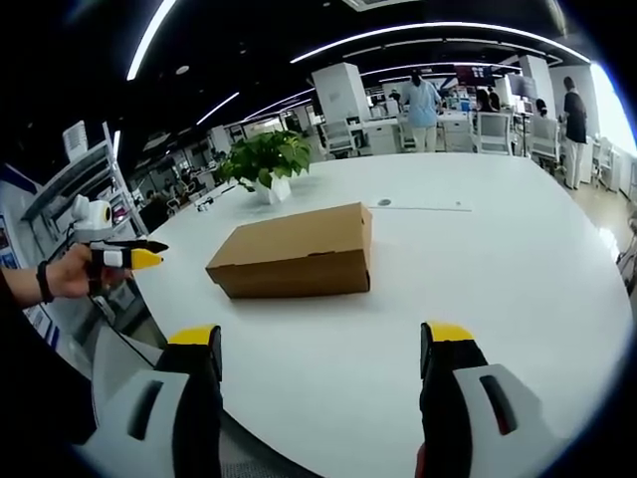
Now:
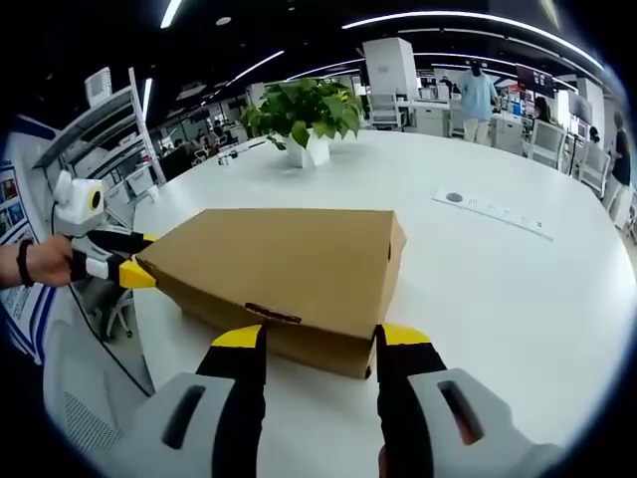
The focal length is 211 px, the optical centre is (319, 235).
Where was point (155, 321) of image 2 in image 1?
[179, 327]
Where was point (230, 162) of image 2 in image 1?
[208, 208]
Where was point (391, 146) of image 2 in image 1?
[340, 173]
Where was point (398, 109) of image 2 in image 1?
[351, 133]
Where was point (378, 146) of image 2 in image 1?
[329, 176]
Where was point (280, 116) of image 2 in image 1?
[247, 165]
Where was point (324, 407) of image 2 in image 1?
[306, 338]
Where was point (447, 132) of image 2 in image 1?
[399, 145]
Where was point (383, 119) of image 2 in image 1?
[339, 146]
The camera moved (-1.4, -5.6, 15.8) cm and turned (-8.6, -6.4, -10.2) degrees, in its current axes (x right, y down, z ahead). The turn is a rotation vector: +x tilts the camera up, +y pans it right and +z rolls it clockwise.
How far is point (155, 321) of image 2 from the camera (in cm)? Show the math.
Match in image 1: (179, 327)
Lens distortion: too large to triangulate
Estimated depth ~ 25.8 cm
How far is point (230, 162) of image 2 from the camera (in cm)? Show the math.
Match in image 1: (208, 208)
Lens distortion: too large to triangulate
Estimated depth ~ 100.8 cm
